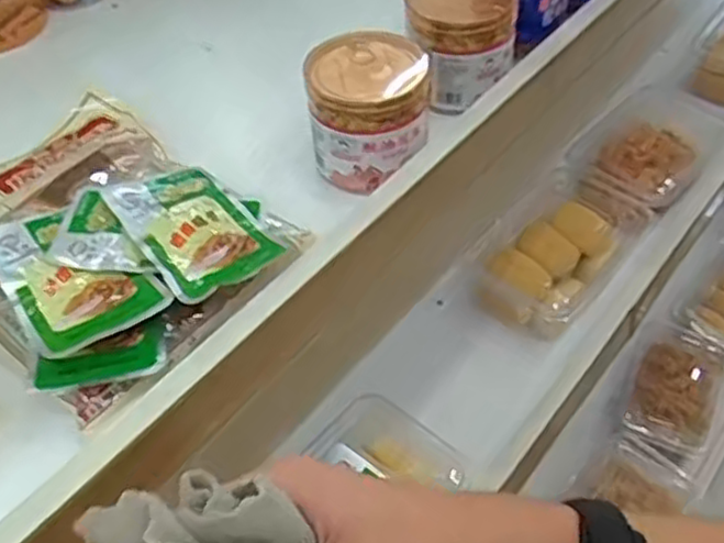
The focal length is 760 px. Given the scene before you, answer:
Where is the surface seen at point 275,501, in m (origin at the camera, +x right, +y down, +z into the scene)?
(-0.034, 0.090, 0.306)

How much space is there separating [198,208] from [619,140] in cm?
65.7

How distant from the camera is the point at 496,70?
675mm

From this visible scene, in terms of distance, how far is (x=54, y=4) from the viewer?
0.88m

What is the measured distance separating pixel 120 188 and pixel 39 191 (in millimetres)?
77

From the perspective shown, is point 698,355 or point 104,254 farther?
point 698,355

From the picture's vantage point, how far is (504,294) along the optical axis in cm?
85.3

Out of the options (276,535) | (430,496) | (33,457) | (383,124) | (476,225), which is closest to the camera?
(276,535)

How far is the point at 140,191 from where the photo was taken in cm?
59.0

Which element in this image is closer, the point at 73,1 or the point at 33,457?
the point at 33,457

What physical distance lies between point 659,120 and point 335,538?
0.87m

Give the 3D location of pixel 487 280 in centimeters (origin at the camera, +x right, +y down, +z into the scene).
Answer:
(13.9, 0.9, 85.3)

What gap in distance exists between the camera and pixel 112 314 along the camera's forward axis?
1.669 feet

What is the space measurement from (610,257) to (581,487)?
389 millimetres

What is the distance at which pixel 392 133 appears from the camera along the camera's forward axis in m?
0.60

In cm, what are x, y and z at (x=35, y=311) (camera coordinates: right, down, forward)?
(-21.9, 2.6, 51.2)

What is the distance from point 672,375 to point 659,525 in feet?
2.88

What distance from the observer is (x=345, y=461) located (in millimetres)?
693

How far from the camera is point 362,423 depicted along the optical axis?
0.73 m

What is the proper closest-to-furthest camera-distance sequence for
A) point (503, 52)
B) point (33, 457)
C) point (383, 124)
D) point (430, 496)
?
1. point (430, 496)
2. point (33, 457)
3. point (383, 124)
4. point (503, 52)

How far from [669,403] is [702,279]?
9.37 inches

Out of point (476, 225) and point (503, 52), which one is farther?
point (476, 225)

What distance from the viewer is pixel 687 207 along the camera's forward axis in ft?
3.08
